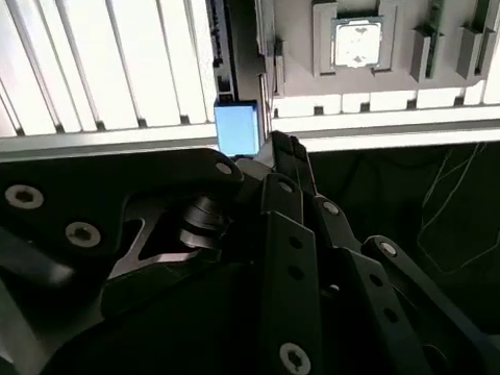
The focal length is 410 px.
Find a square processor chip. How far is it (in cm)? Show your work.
Position in the image: (355, 44)
Edges: (357, 18), (357, 67)
Size in the image = 67 - 18 = 49 px
Physical size: about 3.5 cm
Depth = focal length * physical size / size in the image = 410 * 3.5 / 49 = 29.3 cm
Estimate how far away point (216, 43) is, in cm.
18.0
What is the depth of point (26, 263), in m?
0.068
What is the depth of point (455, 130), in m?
0.365
